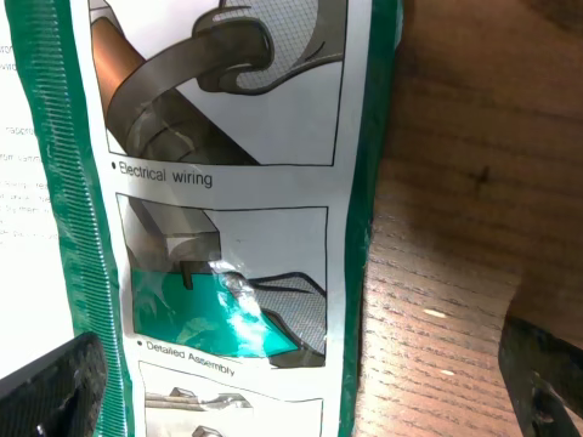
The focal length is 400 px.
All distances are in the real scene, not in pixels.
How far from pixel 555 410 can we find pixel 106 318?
10.8cm

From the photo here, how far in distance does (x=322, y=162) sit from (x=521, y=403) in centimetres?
6.9

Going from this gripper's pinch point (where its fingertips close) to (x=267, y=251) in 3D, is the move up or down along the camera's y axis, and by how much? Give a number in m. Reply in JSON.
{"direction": "up", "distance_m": 0.027}

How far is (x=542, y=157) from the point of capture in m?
0.080

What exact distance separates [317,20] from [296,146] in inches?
0.97

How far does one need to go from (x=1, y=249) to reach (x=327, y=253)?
0.092m

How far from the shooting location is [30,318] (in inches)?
4.55

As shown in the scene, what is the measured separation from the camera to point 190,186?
0.087 m

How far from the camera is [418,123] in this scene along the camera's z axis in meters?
0.084

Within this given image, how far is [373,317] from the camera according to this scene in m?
0.101

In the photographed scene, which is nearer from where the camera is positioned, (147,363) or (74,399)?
(74,399)

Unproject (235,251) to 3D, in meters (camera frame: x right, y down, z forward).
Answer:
(-0.013, 0.008, 0.089)

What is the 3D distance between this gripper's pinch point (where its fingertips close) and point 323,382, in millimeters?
10

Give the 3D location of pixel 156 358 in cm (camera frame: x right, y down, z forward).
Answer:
(-3.5, 3.7, 10.3)

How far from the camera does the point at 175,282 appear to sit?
0.094 metres

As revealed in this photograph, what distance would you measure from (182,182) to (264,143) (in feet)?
0.066

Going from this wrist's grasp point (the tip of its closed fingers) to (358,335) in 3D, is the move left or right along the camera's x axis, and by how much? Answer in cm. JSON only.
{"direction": "right", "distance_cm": 1.7}

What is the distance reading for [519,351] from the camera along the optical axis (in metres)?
0.087

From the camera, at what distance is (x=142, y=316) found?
0.100m

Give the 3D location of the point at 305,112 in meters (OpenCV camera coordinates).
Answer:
(0.003, -0.022, 0.081)

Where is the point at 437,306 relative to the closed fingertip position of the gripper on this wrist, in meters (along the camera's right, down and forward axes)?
(0.035, -0.013, 0.001)

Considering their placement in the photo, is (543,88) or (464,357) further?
(464,357)

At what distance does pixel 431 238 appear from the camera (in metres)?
0.091

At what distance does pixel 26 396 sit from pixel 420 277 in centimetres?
8.4

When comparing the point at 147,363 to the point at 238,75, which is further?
the point at 147,363
